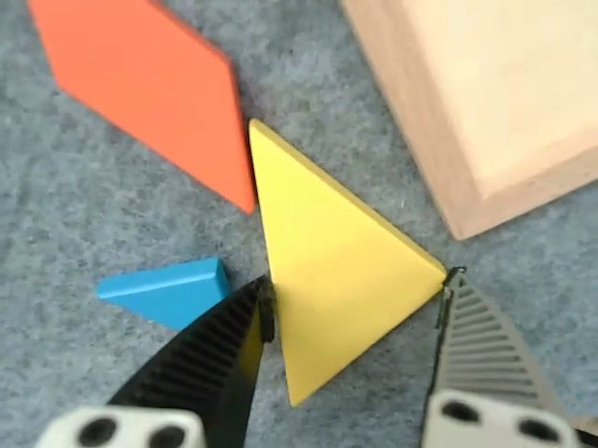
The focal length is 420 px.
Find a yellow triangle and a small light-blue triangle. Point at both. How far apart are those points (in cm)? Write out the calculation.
Yellow triangle: at (351, 277), depth ~ 11.4 cm
Small light-blue triangle: at (171, 296), depth ~ 11.3 cm
Offset across the image ~ 4.9 cm
Depth offset = 11.4 - 11.3 = 0.1 cm
Distance = sqrt(offset across the image**2 + depth offset**2) = sqrt(4.9**2 + 0.1**2) = 4.9 cm
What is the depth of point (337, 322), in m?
0.122
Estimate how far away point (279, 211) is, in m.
0.104
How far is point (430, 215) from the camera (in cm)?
11.5
